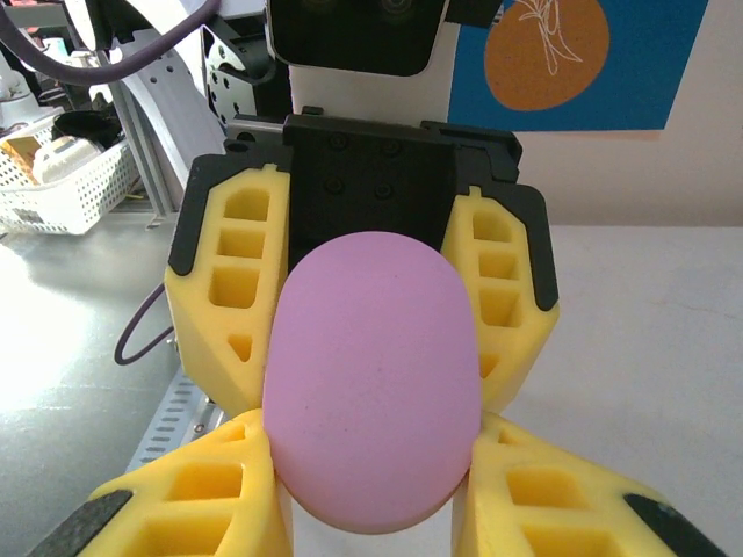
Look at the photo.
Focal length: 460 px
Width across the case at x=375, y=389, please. Something like 4.0 cm.
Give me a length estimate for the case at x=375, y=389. 5.8 cm or so.
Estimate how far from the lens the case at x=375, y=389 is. The camera is 8.2 cm from the case at x=375, y=389.
